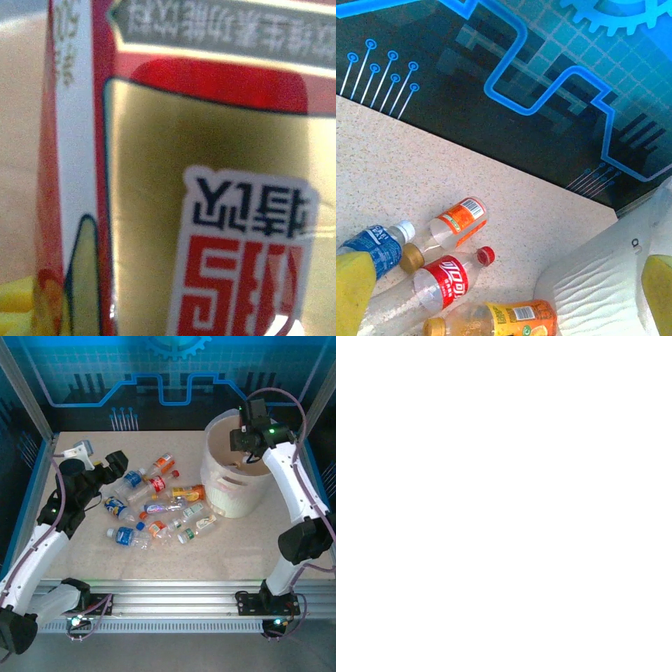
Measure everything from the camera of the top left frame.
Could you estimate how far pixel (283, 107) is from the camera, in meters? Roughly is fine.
0.05
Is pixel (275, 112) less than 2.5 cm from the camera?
No.
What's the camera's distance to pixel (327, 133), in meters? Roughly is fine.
0.05
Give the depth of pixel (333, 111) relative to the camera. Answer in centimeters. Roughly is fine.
5
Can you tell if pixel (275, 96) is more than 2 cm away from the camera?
Yes.
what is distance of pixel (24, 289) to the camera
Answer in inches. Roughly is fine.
3
